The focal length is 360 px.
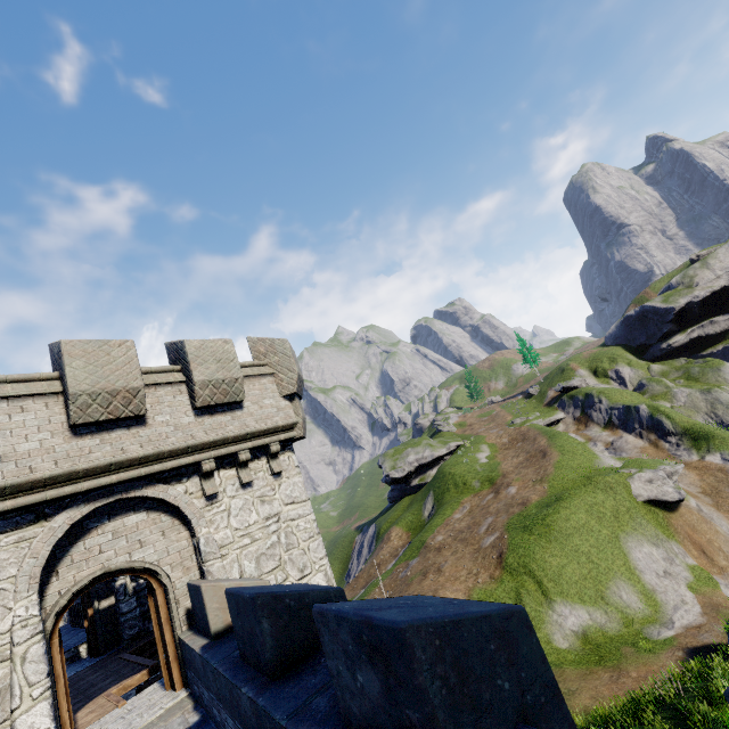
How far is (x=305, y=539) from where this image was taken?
1052cm

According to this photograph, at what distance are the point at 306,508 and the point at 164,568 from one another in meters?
3.91

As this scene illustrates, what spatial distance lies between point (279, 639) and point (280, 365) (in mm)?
8043

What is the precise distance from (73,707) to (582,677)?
74.0ft

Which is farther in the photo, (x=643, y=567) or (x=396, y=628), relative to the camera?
(x=643, y=567)

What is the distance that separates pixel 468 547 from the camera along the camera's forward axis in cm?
3053

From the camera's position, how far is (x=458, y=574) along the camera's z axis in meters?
28.0

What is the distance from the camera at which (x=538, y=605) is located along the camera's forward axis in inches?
926

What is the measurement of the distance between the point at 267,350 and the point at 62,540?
666 centimetres

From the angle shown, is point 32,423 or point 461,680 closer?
point 461,680

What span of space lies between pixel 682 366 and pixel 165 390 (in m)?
65.2

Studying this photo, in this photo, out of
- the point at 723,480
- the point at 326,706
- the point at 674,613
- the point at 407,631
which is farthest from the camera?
the point at 723,480

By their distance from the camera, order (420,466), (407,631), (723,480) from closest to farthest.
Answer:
(407,631) < (723,480) < (420,466)

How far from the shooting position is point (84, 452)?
7.47 meters

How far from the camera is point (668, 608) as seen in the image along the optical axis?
72.3 feet

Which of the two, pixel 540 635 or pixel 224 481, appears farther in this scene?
pixel 540 635

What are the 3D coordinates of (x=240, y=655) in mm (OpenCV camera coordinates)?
(-1797, 4232, 5301)

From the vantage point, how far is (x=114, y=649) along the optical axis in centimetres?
1286

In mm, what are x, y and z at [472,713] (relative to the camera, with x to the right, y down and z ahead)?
(709, 2299, 2400)

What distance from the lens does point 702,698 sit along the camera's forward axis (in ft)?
39.9

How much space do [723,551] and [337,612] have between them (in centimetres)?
3455

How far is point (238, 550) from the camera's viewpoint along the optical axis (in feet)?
30.0

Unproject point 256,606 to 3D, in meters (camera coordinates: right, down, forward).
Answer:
(-1.35, 3.03, 4.57)
